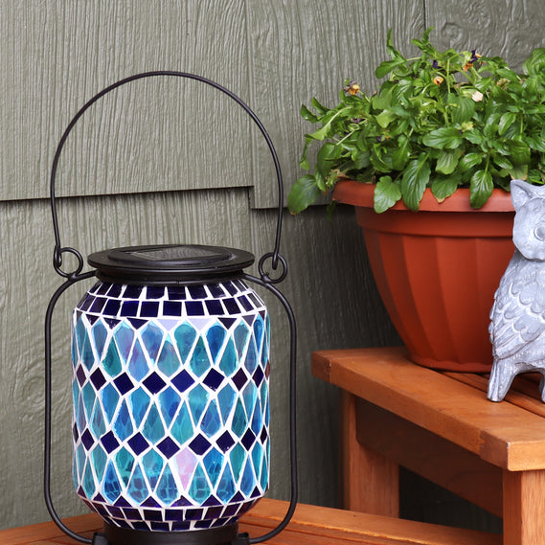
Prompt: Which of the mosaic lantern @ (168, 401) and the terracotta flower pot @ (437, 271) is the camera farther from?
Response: terracotta flower pot

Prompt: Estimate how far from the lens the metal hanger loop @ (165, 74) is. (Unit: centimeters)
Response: 120.4

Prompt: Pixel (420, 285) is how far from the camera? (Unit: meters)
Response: 1.326

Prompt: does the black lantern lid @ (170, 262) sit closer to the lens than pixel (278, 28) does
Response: Yes

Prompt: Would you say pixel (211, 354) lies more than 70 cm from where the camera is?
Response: Yes

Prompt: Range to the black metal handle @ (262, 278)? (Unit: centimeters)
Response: 118.1

